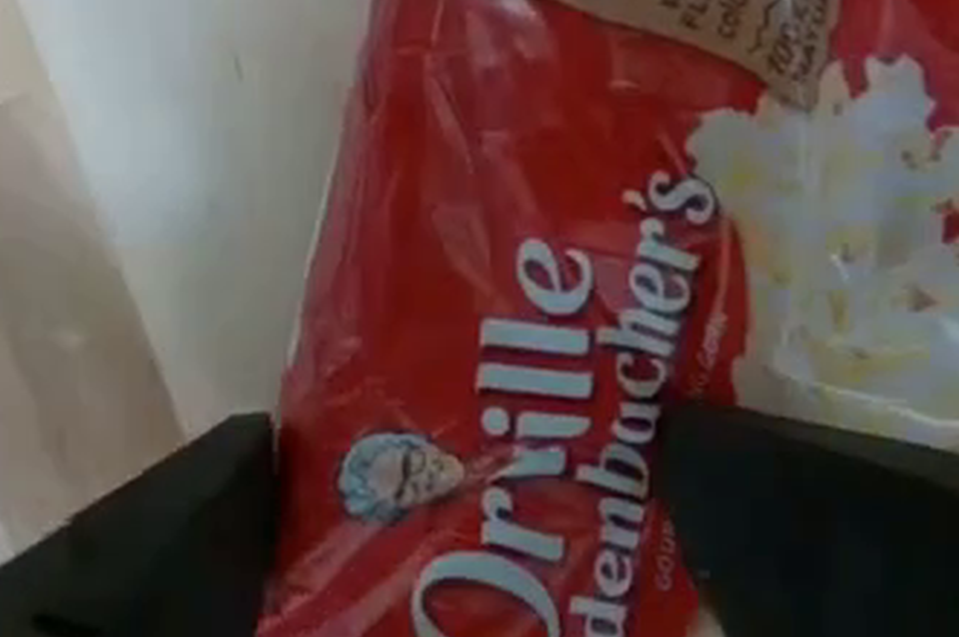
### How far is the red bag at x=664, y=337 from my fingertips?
2.6 cm

